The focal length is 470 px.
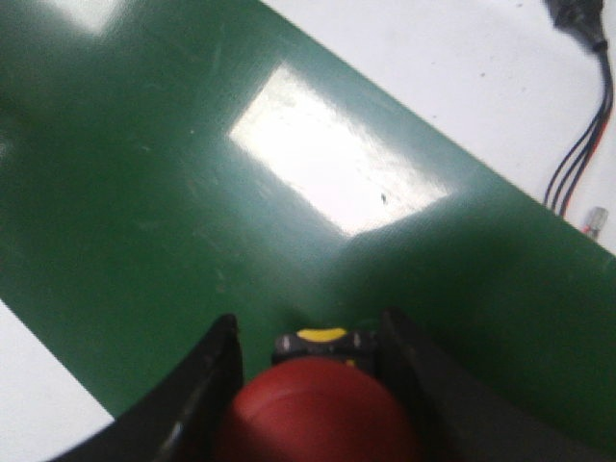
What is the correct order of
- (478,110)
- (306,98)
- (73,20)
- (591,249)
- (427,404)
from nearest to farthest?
(427,404) → (591,249) → (306,98) → (73,20) → (478,110)

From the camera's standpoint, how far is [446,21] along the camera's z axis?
0.226 metres

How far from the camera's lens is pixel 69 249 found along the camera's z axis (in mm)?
179

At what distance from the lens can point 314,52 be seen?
0.548 ft

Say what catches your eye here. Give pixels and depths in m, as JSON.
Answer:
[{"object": "red button", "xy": [318, 415], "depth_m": 0.084}]

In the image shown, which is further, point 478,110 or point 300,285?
point 478,110

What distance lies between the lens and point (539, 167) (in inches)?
8.33

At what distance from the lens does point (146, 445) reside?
6.5cm

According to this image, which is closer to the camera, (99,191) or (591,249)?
(591,249)

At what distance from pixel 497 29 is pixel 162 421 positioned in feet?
0.726

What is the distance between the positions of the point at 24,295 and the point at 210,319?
7.5 centimetres

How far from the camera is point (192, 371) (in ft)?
0.284

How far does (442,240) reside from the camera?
0.153m

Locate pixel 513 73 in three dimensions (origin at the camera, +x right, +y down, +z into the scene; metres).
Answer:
(0.095, -0.067, 0.219)

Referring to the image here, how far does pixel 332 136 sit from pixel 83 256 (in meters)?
0.103

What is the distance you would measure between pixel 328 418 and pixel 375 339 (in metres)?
0.034

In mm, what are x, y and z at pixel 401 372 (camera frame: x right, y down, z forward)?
(19, 30, 92)

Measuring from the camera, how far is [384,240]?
6.16 inches
